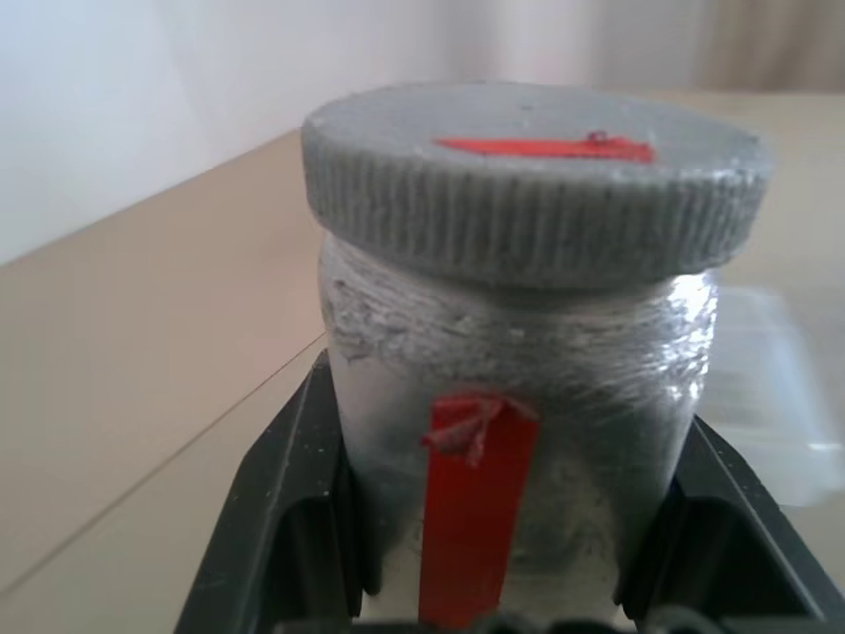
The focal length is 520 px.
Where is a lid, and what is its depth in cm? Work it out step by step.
Position in the image: (494, 184)
Endpoints: (305, 167), (757, 203)
Span in the image = √((757 − 305)² + (203 − 167)²) = 453 px
Real span ≈ 4.9 cm
Distance from the camera = focal length × real span ÷ span in the image = 520 × 4.9 ÷ 453 = 5.6 cm
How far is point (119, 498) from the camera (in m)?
0.245
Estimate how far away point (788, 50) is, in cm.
80.1
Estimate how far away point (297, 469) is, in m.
0.061
